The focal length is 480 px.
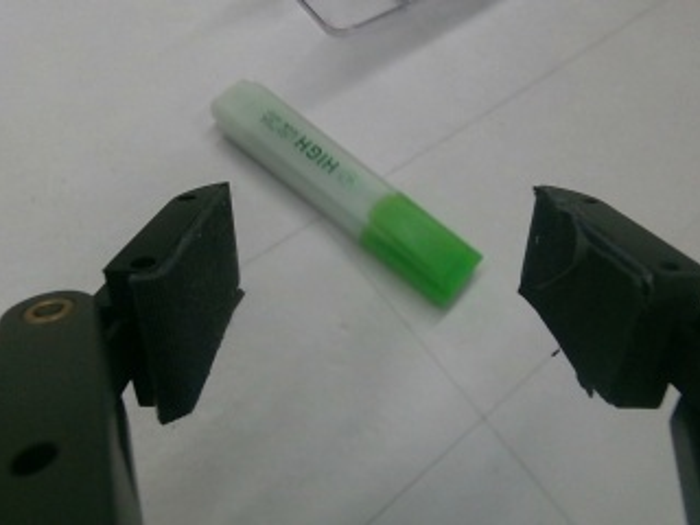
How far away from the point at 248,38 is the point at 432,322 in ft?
0.505

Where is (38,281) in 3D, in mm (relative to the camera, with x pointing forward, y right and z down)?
(163, -107, 6)

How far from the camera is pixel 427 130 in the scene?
20.4cm

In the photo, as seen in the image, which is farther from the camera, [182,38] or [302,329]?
[182,38]

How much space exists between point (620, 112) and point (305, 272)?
16.6 centimetres

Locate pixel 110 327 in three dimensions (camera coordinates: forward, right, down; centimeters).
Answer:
(7.8, -3.9, 1.1)

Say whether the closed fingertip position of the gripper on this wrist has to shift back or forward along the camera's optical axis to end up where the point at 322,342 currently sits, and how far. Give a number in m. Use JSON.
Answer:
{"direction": "forward", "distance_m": 0.055}

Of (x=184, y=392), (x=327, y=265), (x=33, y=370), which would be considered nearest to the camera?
(x=33, y=370)

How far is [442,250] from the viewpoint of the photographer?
165 mm

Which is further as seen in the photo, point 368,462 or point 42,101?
point 42,101

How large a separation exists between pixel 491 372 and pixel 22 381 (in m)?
0.138

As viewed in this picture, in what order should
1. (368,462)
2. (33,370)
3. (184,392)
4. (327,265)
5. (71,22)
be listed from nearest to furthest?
1. (33,370)
2. (184,392)
3. (368,462)
4. (327,265)
5. (71,22)

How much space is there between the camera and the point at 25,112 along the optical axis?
0.191 meters

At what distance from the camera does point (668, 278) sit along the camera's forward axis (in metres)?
0.073

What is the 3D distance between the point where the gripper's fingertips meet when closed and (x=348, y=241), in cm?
7.2

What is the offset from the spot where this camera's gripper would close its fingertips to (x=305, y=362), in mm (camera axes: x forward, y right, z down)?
(51, -20, 38)

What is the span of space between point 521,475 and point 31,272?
0.177 metres

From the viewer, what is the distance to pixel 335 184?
17.3cm

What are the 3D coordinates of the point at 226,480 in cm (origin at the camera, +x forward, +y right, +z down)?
(14.2, -3.7, 6.5)

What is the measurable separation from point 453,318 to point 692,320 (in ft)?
0.317

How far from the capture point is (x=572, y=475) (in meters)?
0.151

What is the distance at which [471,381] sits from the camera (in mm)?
161

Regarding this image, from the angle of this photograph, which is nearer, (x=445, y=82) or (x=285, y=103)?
(x=285, y=103)

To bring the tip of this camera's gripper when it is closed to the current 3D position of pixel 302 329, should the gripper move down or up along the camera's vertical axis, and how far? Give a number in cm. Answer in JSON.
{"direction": "down", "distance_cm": 2.8}

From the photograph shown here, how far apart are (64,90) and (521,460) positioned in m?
0.225

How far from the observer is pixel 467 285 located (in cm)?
17.6

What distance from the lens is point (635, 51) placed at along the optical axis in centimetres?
23.7
